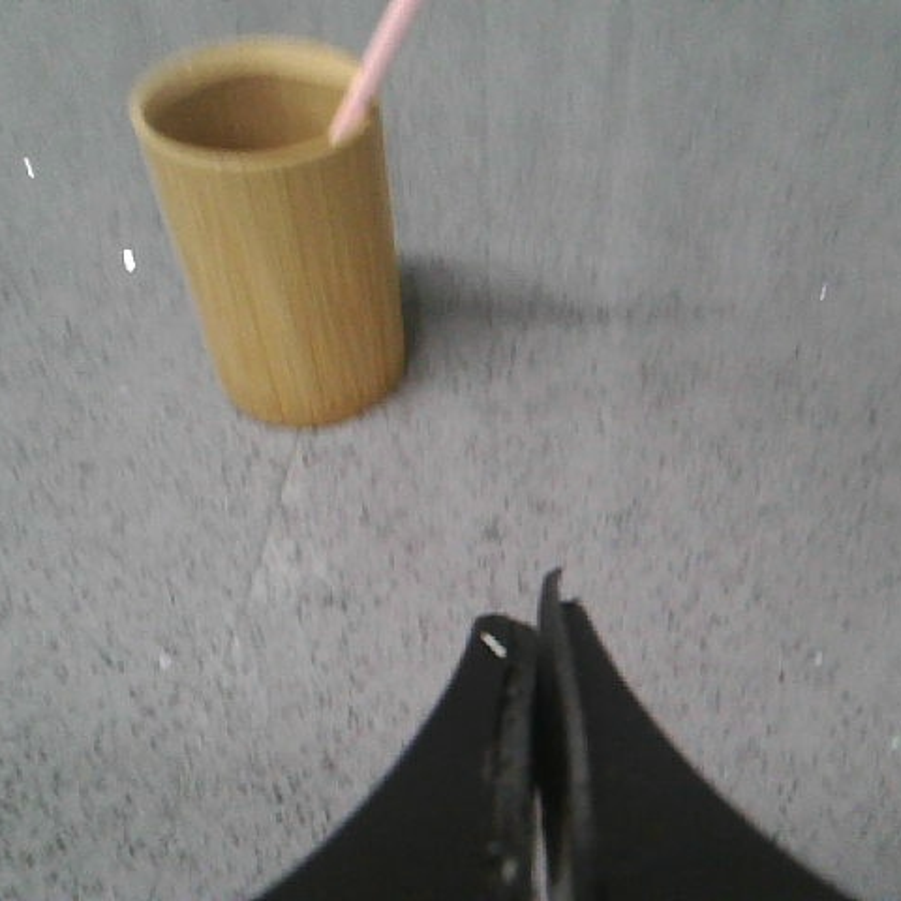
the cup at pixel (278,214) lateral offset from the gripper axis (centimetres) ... left: 8.2
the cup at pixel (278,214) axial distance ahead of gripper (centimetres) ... 20.9
